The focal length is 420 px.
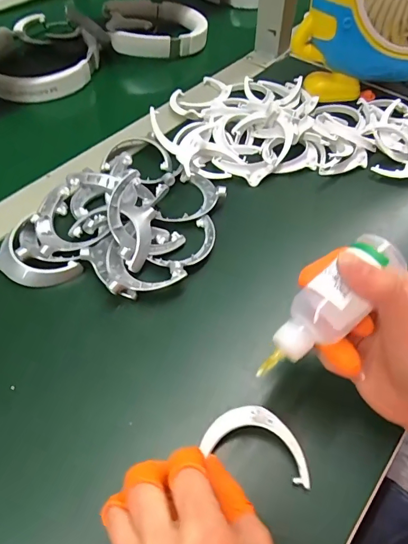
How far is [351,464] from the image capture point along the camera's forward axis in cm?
27.1

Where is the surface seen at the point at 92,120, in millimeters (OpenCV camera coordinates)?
(-169, -230, 631)

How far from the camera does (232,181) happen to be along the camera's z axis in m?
0.42

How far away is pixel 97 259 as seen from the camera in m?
0.35

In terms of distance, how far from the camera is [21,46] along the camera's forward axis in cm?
59.8

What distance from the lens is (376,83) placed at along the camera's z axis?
53.3cm

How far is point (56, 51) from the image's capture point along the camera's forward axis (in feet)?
2.02

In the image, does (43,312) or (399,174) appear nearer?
(43,312)

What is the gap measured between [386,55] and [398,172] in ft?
0.50

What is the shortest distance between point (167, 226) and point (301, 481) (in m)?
0.22

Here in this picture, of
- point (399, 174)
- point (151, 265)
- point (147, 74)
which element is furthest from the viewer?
point (147, 74)

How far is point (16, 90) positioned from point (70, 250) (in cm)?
27.3

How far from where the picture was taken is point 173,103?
0.49 metres

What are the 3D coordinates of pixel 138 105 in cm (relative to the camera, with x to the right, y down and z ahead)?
(-9.8, -25.0, 62.1)

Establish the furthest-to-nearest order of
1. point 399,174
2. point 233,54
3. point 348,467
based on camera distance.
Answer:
point 233,54 → point 399,174 → point 348,467

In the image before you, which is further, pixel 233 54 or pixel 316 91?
pixel 233 54

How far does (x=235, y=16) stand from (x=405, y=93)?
0.35 metres

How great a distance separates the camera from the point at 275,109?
419mm

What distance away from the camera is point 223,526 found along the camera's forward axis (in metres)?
0.19

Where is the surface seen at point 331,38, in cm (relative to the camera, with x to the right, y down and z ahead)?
(14.1, -25.9, 45.4)

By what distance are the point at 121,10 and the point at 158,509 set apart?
0.66 meters

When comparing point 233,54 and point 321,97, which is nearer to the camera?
point 321,97

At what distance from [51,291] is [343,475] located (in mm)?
253
